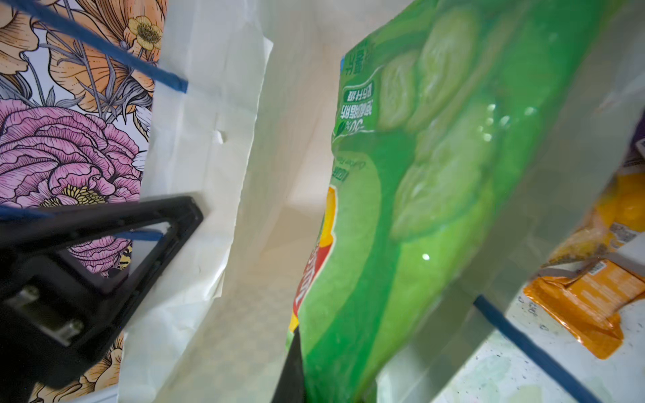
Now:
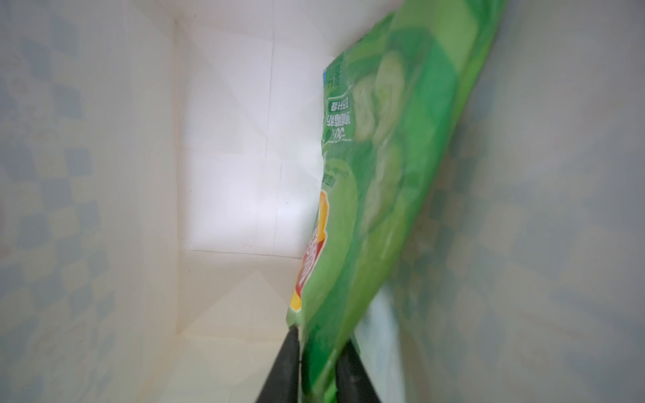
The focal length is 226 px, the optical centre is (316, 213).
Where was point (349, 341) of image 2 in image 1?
on the gripper
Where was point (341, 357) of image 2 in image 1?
on the gripper
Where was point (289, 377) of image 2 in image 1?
on the gripper
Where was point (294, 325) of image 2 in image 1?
on the gripper
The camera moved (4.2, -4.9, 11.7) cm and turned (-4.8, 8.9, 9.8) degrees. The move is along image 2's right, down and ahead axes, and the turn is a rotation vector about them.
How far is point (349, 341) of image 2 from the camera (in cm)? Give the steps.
In image 1: it moves with the camera, so can't triangulate
Depth by eye: about 8.0 cm
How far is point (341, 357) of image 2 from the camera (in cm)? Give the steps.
In image 1: it moves with the camera, so can't triangulate
Depth by eye: about 7.3 cm
